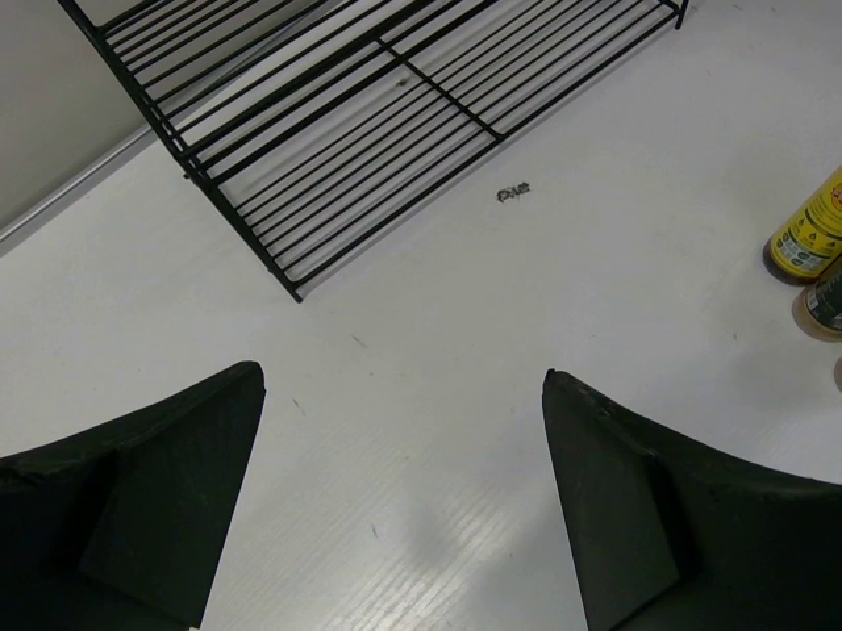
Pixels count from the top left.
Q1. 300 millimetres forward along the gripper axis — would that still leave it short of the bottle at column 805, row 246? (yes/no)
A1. No

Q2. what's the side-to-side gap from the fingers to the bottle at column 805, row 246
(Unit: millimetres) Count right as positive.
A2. +253

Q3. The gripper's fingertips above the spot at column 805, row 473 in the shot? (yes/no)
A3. Yes

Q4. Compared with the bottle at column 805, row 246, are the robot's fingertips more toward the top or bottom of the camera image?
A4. Bottom

